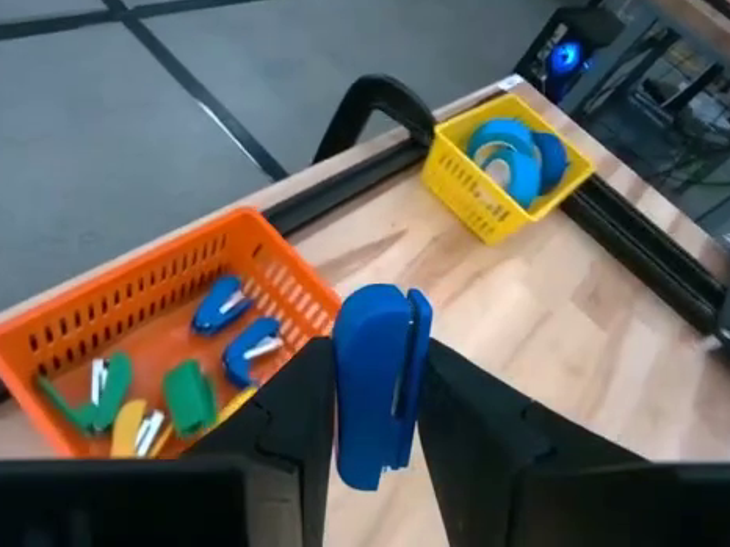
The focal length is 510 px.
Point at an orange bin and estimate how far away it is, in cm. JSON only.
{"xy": [160, 303], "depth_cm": 28.9}
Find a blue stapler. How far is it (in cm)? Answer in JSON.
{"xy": [375, 381], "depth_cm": 9.8}
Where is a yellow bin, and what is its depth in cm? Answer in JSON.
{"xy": [500, 177], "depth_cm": 43.5}
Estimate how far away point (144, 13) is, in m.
1.87
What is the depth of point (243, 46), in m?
1.98
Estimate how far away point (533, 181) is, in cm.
42.6
